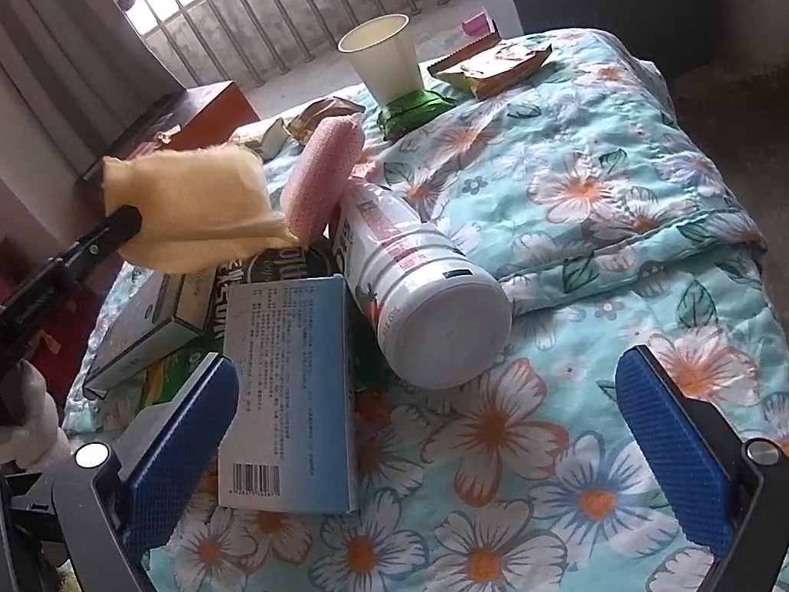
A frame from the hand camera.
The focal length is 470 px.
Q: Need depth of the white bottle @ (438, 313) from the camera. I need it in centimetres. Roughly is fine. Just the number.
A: 21
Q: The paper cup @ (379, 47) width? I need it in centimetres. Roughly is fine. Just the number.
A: 6
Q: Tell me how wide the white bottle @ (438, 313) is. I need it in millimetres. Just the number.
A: 58
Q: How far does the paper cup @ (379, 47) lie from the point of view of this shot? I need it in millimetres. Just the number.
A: 422
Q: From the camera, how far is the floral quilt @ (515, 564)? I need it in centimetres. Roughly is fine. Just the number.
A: 17
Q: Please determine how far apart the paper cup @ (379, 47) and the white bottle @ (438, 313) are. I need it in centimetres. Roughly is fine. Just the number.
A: 30
